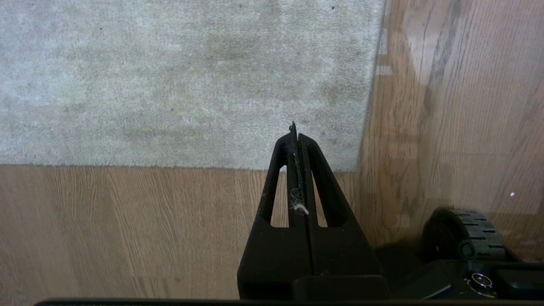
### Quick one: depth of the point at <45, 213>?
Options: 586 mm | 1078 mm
586 mm

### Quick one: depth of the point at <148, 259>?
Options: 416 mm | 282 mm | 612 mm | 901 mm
612 mm

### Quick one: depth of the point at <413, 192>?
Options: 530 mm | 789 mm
530 mm

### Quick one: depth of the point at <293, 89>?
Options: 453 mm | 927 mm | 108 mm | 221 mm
453 mm

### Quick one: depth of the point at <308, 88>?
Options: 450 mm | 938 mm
450 mm

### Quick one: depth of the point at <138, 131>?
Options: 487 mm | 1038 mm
487 mm

